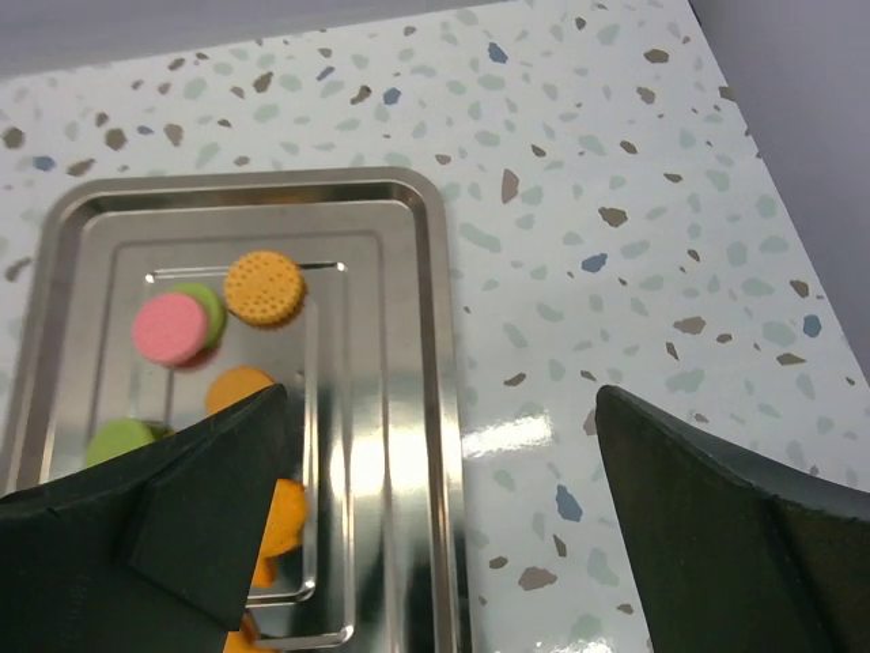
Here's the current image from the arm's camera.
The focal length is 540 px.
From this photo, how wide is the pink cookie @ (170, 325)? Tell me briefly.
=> The real width of the pink cookie @ (170, 325) is roughly 4.3 cm.
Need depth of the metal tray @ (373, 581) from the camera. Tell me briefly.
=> From where the picture was taken, the metal tray @ (373, 581) is about 29.1 cm away.
